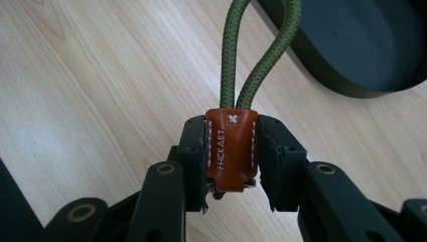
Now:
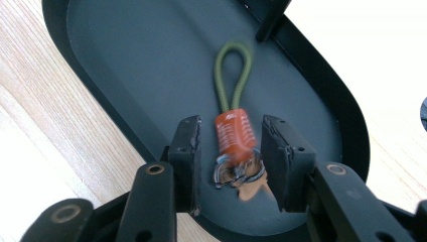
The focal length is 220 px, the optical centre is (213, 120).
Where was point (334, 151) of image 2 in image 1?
[417, 45]
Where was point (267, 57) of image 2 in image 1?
out of view
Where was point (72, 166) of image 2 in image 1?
[215, 25]
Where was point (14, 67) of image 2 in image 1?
out of view
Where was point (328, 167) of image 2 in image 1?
on the gripper
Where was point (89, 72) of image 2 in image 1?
out of view
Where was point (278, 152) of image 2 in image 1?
on the gripper
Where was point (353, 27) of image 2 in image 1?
out of view
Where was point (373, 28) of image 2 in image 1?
out of view
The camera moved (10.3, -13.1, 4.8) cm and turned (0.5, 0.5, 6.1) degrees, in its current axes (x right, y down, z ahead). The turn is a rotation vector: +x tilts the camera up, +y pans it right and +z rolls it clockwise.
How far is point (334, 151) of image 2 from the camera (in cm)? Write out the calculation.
In image 1: (417, 45)
Lens distortion: small
Corrected for the turn = (417, 45) rotated by (-0.5, -0.5, -6.1) degrees = (404, 27)
Parallax in y = 27 − 151 = -124 px
Pixels from centre = 27 − 120 = -93 px
Depth = (focal length × move down − pixels from centre × move ahead) ÷ parallax = (220 × (-13.1) − (-93) × 4.8) ÷ (-124) = (-2882 − (-446.4)) ÷ (-124) = -2435.6 ÷ (-124) = 19.6 cm
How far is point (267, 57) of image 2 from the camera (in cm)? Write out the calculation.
In image 1: out of view, so can't triangulate
Estimated depth ≈ 20.0 cm
